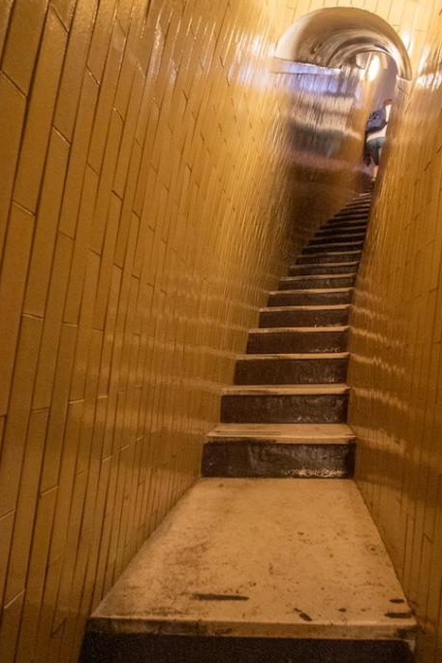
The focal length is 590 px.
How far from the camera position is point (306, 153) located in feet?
16.7

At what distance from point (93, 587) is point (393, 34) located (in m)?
3.50

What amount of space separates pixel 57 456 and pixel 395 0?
140 inches

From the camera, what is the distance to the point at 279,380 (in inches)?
138

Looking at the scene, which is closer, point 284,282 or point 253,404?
point 253,404

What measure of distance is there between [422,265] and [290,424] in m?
1.59

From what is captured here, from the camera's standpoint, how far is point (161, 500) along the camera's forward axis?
2.15 meters

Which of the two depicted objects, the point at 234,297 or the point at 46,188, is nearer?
the point at 46,188

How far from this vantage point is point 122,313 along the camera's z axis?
1.59 metres

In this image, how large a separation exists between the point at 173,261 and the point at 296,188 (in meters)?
3.14

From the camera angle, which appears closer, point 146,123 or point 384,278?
point 146,123

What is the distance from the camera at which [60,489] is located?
1.26m

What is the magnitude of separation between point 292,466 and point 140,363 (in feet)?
4.13

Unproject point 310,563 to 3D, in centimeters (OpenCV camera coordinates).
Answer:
(27, 70, 180)

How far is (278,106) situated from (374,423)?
2366 millimetres

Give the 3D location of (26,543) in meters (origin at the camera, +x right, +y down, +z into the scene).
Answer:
(-0.35, 0.38, 1.11)

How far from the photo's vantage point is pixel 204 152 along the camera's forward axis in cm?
229

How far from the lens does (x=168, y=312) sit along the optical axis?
6.76 feet

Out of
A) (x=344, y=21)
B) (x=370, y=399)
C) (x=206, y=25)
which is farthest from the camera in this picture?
(x=344, y=21)

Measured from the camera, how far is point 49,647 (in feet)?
4.08

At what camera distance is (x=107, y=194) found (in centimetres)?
135

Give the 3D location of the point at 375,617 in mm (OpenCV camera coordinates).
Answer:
(385, 709, 1482)

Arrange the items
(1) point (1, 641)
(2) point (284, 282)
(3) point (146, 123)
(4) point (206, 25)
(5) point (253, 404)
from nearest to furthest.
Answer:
(1) point (1, 641) < (3) point (146, 123) < (4) point (206, 25) < (5) point (253, 404) < (2) point (284, 282)
